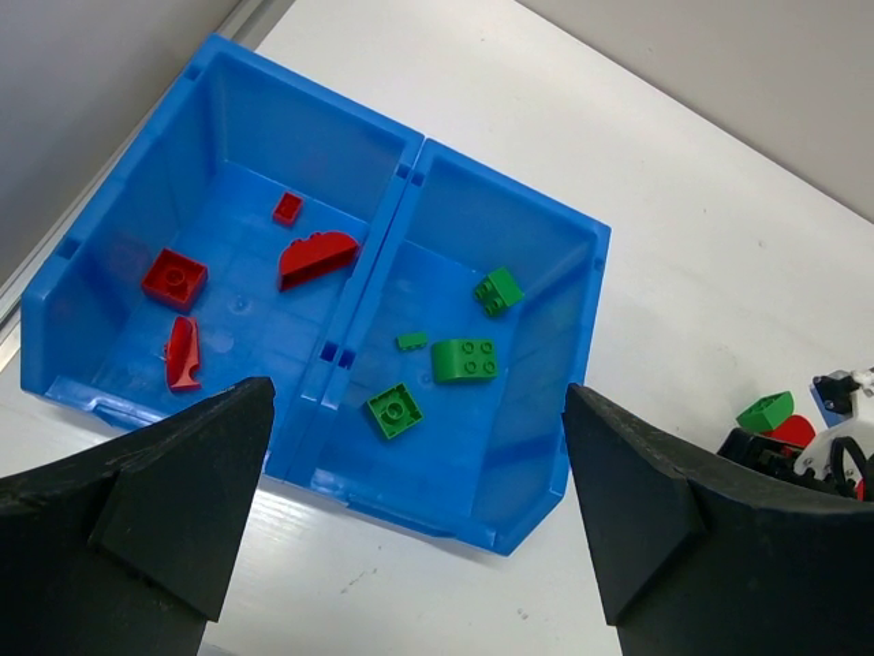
Query: Report the distance the green block located at (456,358) lies ahead of the fingertips along the gripper's heading.
Options: 6.6 in | 28.5 in | 13.7 in | 59.2 in
Result: 6.6 in
Query: How far must I translate sideways so my jaws align with the green brick located at (499,293)?
Options: 2.1 in to the left | 2.1 in to the right
Result: 2.1 in to the right
Query: Where's the green block located at (456,358) relative to the claw, left or right?
Options: left | right
Result: right
Query: How much approach distance remains between the fingertips and the green brick located at (499,293)?
Options: 8.7 in | 5.0 in | 2.8 in
Result: 8.7 in
